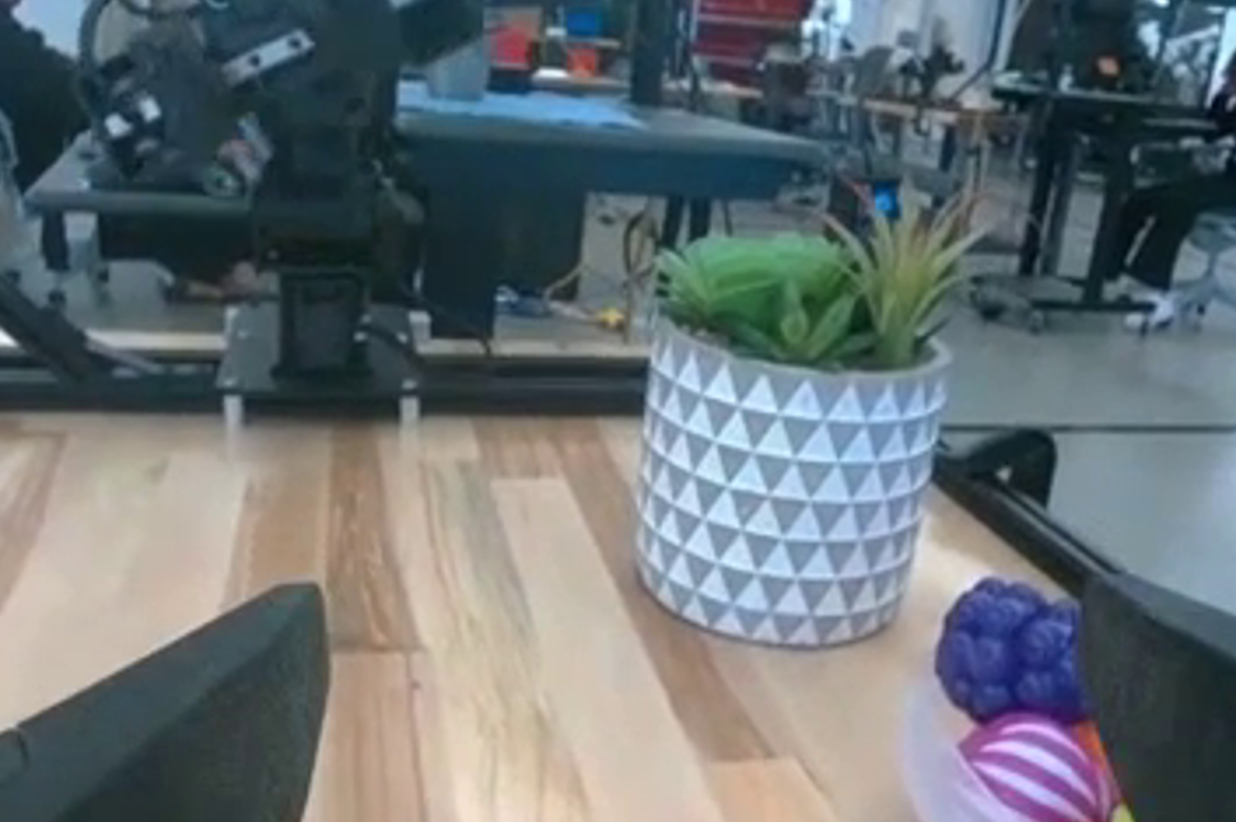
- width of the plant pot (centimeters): 11.9
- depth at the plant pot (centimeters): 45.7
